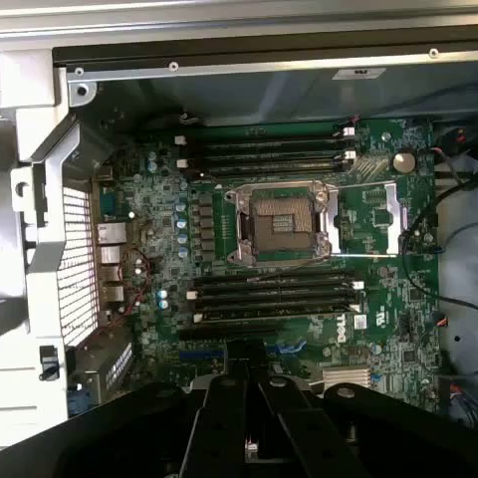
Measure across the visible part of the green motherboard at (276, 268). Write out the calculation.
True span ≈ 25.9 cm
Endpoints: (117, 272), (401, 265)
Apparent span = √((401 - 117)² + (272 - 265)²) = 284 px
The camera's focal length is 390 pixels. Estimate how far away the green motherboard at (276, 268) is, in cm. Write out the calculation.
Distance from the camera = focal length × true span / apparent span = 390 × 25.9 / 284 = 35.6 cm
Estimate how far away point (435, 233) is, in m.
0.359
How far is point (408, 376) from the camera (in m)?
0.365
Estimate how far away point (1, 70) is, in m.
0.205
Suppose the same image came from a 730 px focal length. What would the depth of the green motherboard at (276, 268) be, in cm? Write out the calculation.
Distance from the camera = focal length × true span / apparent span = 730 × 25.9 / 284 = 66.6 cm
